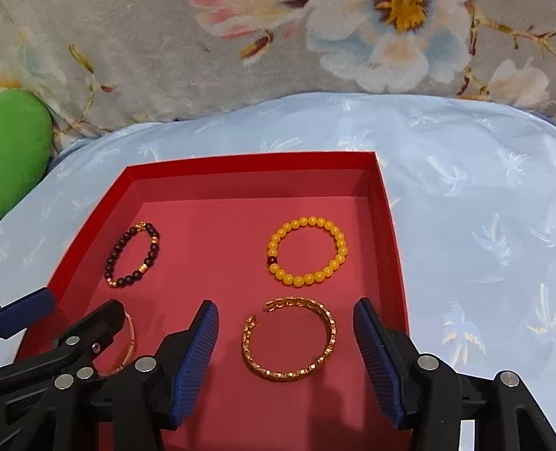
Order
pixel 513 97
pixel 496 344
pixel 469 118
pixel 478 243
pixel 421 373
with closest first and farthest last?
pixel 421 373, pixel 496 344, pixel 478 243, pixel 469 118, pixel 513 97

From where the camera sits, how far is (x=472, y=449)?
102mm

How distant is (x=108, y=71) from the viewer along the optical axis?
0.36 metres

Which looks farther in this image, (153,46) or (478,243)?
(153,46)

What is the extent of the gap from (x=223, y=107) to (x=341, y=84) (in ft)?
0.60

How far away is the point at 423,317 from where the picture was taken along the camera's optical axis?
0.17 metres

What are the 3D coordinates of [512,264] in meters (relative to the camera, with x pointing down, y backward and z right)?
(0.030, -0.181, 0.190)

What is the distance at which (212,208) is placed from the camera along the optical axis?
0.27 meters

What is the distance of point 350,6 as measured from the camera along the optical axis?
0.898ft

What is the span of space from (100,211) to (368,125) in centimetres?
27.9

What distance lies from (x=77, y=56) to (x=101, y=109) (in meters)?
0.12

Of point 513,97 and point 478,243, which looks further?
point 513,97

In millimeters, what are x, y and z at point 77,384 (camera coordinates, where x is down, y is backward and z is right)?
(45, -61, -58)

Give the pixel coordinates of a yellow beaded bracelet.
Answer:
[308, 252]

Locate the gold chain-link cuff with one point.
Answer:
(289, 342)

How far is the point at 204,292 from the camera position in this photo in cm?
20.8

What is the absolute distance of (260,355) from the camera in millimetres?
169

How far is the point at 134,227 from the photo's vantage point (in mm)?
262

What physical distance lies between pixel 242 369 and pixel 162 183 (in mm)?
194
